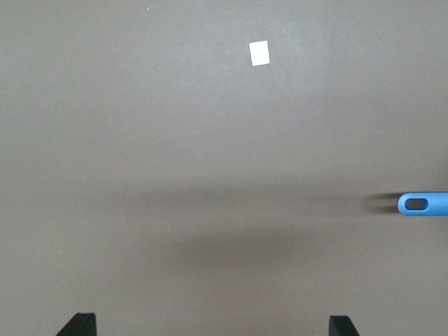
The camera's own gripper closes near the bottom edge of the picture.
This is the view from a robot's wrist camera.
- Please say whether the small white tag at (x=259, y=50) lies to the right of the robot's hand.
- Yes
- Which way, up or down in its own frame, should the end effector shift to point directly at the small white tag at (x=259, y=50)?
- Up
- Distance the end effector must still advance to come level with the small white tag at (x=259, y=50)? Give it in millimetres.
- 392 mm
